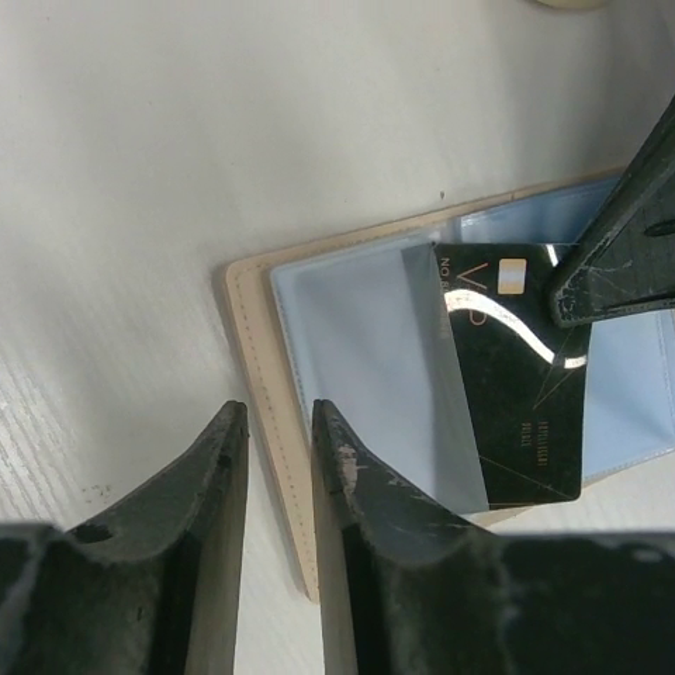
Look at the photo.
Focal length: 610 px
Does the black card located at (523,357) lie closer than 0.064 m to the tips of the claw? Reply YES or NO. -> NO
